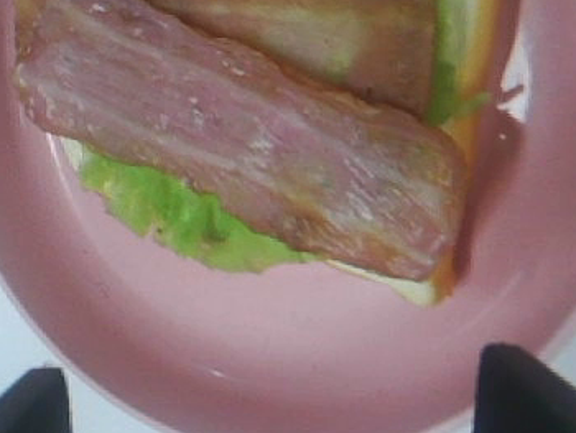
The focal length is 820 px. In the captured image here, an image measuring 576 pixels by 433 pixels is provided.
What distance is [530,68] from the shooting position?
0.209 m

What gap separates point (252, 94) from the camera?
0.206m

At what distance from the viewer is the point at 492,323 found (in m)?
0.218

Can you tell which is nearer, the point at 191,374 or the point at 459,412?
the point at 459,412

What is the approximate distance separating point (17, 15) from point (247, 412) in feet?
0.442

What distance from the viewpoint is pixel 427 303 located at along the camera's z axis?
0.213 metres

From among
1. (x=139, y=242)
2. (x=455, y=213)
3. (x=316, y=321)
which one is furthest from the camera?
(x=139, y=242)

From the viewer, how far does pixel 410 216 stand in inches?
7.76

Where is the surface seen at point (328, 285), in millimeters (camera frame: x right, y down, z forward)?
(12, 21, 245)

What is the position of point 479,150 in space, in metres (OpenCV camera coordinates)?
(0.049, -0.017, 0.213)

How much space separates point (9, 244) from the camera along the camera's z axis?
0.852 ft

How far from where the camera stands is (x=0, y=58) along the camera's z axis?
0.260 metres

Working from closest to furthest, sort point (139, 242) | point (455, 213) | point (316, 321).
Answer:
point (455, 213) < point (316, 321) < point (139, 242)

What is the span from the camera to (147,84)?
0.711ft

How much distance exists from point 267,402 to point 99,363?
0.180ft

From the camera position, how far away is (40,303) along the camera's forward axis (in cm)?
25.9

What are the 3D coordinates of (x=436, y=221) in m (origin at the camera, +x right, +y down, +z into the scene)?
(0.035, 0.001, 0.196)

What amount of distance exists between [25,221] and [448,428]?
14.6 cm

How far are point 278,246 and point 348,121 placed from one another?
0.042 meters

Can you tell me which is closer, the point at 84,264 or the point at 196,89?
the point at 196,89

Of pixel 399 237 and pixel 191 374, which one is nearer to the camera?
pixel 399 237

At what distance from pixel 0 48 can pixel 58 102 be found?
46 mm

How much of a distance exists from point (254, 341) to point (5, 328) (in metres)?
0.109
